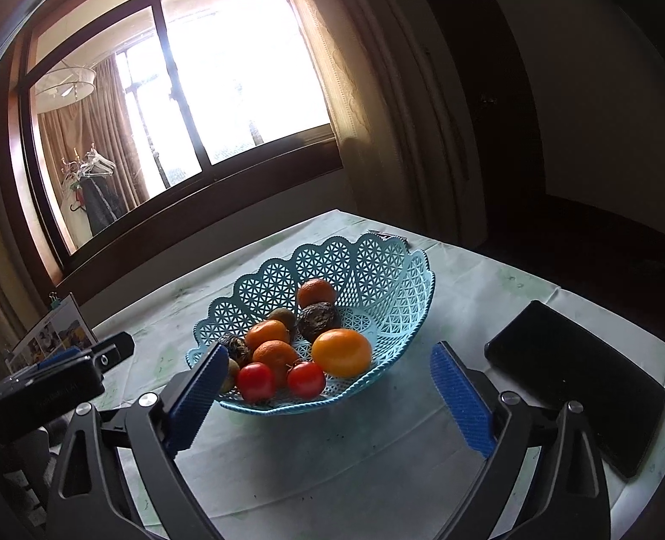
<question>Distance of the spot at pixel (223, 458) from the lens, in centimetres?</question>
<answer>14.9 cm</answer>
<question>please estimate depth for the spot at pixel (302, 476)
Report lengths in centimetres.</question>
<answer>12.8 cm</answer>
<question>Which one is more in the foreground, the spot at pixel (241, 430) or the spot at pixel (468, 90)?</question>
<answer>the spot at pixel (241, 430)</answer>
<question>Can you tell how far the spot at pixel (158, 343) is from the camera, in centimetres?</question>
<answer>32.6 cm</answer>
